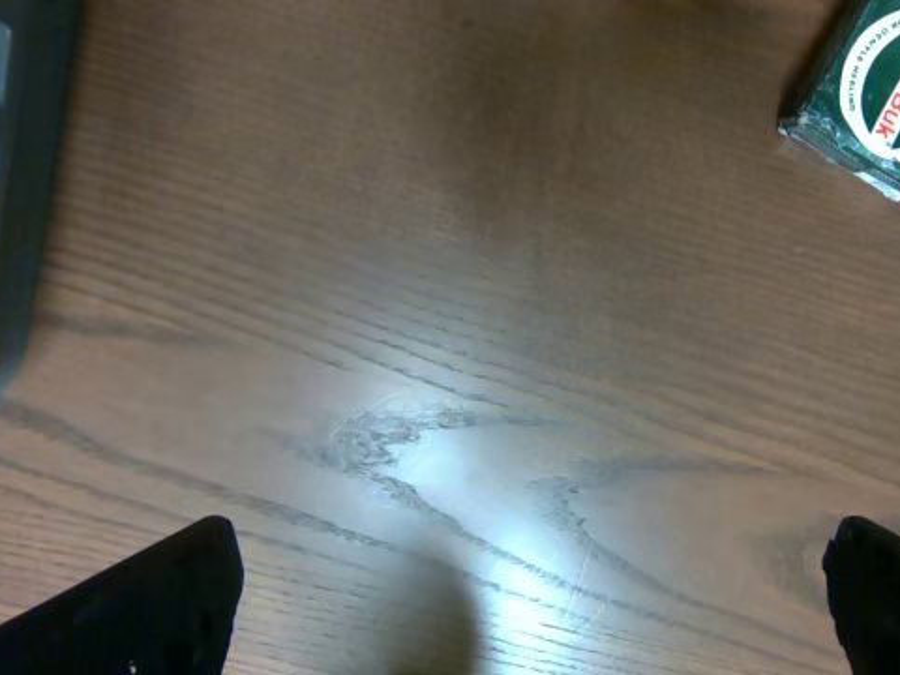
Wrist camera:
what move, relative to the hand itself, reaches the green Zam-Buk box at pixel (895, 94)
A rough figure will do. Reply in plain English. Estimate: 14 cm right, 6 cm up and 17 cm forward.
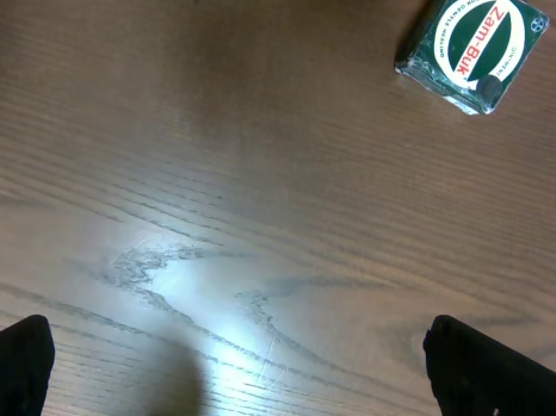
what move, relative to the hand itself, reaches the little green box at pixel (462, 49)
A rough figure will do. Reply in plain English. Estimate: 13 cm right, 5 cm up and 17 cm forward.
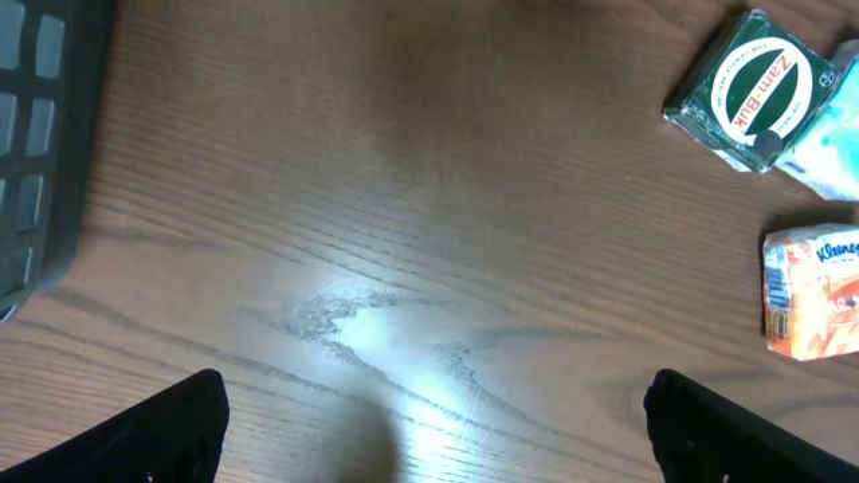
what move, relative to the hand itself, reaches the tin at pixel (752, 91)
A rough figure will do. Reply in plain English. Estimate: 17 cm right, 4 cm up and 17 cm forward.
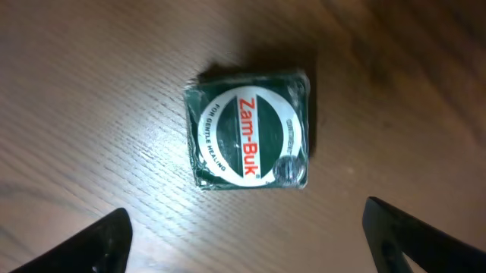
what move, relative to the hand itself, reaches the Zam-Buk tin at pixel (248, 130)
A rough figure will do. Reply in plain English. Estimate: 0 cm right, 2 cm up and 4 cm forward.
